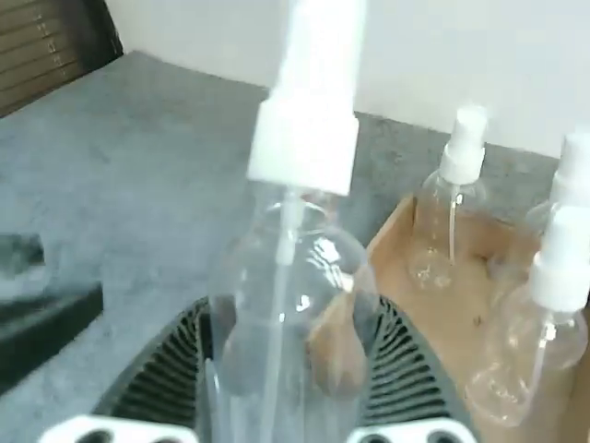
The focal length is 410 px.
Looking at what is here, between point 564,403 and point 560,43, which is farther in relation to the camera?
point 560,43

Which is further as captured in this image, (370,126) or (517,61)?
(370,126)

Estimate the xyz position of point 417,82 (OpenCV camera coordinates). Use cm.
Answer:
(11.5, -14.4, 43.1)

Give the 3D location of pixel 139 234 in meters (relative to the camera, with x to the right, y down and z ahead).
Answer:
(-0.151, 0.012, 0.380)

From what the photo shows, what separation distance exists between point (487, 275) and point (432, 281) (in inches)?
1.60

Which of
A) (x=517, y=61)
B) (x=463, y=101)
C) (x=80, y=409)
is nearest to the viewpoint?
(x=80, y=409)

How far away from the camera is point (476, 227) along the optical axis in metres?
0.301

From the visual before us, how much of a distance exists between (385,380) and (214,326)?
0.164 feet

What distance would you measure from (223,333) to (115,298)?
252 millimetres

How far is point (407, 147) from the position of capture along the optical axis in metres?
0.433

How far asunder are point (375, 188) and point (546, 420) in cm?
22.4

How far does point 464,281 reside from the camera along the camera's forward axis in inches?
12.27

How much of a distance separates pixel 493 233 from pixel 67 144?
473 millimetres

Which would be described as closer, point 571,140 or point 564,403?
point 571,140

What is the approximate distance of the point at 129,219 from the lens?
0.395 metres

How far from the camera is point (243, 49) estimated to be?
21.08 inches

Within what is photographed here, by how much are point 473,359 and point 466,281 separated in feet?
0.203

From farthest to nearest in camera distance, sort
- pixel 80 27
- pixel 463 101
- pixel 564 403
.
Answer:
pixel 80 27, pixel 463 101, pixel 564 403

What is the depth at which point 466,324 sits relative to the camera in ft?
0.945

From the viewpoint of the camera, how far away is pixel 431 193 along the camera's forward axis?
261 mm

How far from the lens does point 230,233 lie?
0.370 m

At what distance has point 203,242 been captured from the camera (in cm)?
36.6

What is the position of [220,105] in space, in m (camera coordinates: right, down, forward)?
(-0.107, -0.147, 0.527)
